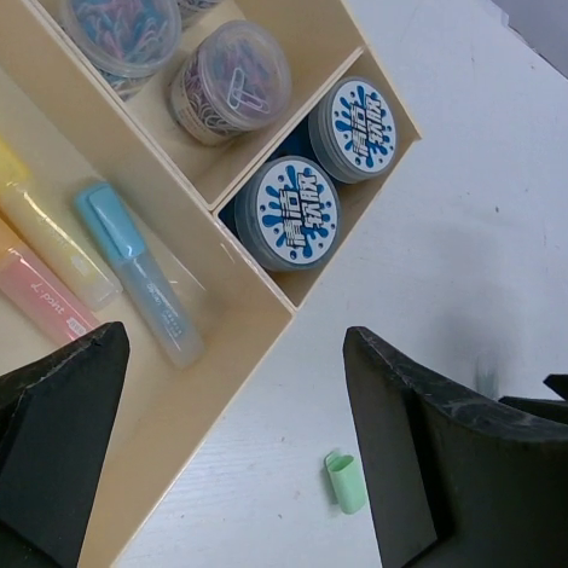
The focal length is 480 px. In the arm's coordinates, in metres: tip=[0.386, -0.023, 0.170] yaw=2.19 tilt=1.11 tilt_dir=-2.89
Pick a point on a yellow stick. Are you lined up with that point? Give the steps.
Yellow stick: at (19, 200)
Going straight down, the gripper lands at: (92, 334)
Error right in the picture ≈ -0.044 m
Error up in the picture ≈ 0.067 m
Picture right, in the arm's axes = (cos(yaw), sin(yaw)) = (cos(2.19), sin(2.19)) = (-0.580, 0.814)
Picture up, in the arm's axes = (-sin(yaw), cos(yaw)) = (-0.814, -0.580)
Move = error right * picture right + error up * picture up = -0.044 * (-0.580, 0.814) + 0.067 * (-0.814, -0.580) = (-0.029, -0.075) m
Goal = tip + move = (0.386, -0.023) + (-0.029, -0.075) = (0.357, -0.098) m
Distance to move = sqrt((-0.029)^2 + (-0.075)^2) = 0.080 m
Lined up (within 0.02 m)? 0.080 >= 0.02, so no
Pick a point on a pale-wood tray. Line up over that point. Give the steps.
Pale-wood tray: at (272, 305)
Going straight down, the gripper lands at: (92, 334)
Error right in the picture ≈ 0.080 m
Error up in the picture ≈ 0.016 m
Picture right, in the arm's axes = (cos(yaw), sin(yaw)) = (cos(2.19), sin(2.19)) = (-0.580, 0.814)
Picture up, in the arm's axes = (-sin(yaw), cos(yaw)) = (-0.814, -0.580)
Move = error right * picture right + error up * picture up = 0.080 * (-0.580, 0.814) + 0.016 * (-0.814, -0.580) = (-0.059, 0.056) m
Goal = tip + move = (0.386, -0.023) + (-0.059, 0.056) = (0.327, 0.033) m
Distance to move = sqrt((-0.059)^2 + 0.056^2) = 0.081 m
Lined up to begin with (within 0.02 m)? 0.081 >= 0.02, so no
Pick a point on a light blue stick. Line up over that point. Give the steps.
Light blue stick: at (133, 272)
Going straight down, the gripper lands at: (92, 334)
Error right in the picture ≈ 0.016 m
Error up in the picture ≈ 0.035 m
Picture right, in the arm's axes = (cos(yaw), sin(yaw)) = (cos(2.19), sin(2.19)) = (-0.580, 0.814)
Picture up, in the arm's axes = (-sin(yaw), cos(yaw)) = (-0.814, -0.580)
Move = error right * picture right + error up * picture up = 0.016 * (-0.580, 0.814) + 0.035 * (-0.814, -0.580) = (-0.038, -0.007) m
Goal = tip + move = (0.386, -0.023) + (-0.038, -0.007) = (0.348, -0.030) m
Distance to move = sqrt((-0.038)^2 + (-0.007)^2) = 0.039 m
Lined up to begin with (within 0.02 m)? 0.039 >= 0.02, so no
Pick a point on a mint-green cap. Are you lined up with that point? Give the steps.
Mint-green cap: at (345, 481)
Going straight down, the gripper lands at: (92, 334)
Error right in the picture ≈ 0.189 m
Error up in the picture ≈ -0.110 m
Picture right, in the arm's axes = (cos(yaw), sin(yaw)) = (cos(2.19), sin(2.19)) = (-0.580, 0.814)
Picture up, in the arm's axes = (-sin(yaw), cos(yaw)) = (-0.814, -0.580)
Move = error right * picture right + error up * picture up = 0.189 * (-0.580, 0.814) + (-0.110) * (-0.814, -0.580) = (-0.020, 0.218) m
Goal = tip + move = (0.386, -0.023) + (-0.020, 0.218) = (0.366, 0.195) m
Distance to move = sqrt((-0.020)^2 + 0.218^2) = 0.219 m
Lined up (within 0.02 m)? 0.219 >= 0.02, so no
